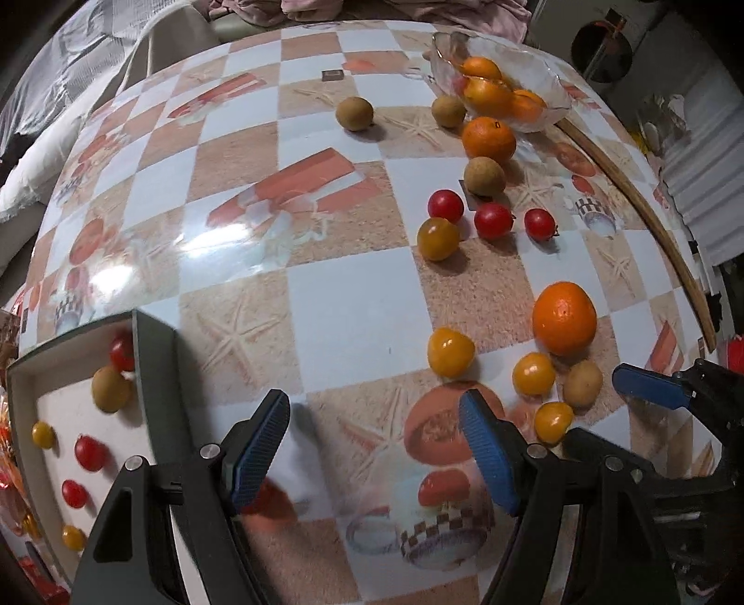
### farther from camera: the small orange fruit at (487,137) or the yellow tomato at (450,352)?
The small orange fruit

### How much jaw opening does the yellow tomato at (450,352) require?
2.1 cm

